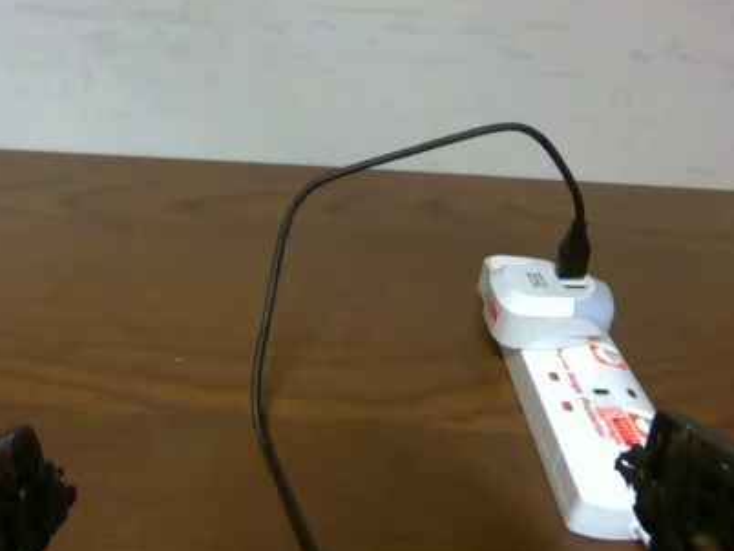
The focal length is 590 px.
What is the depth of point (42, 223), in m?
0.479
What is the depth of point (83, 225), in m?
0.479
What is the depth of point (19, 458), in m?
0.085
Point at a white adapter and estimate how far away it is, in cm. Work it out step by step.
Position in the image: (588, 409)
Edges: (529, 260), (638, 537)
Span in the image = √((638 − 529)² + (537 − 260)²) = 298 px
Physical span ≈ 15.1 cm
Depth = focal length × physical span / span in the image = 590 × 15.1 / 298 = 29.9 cm
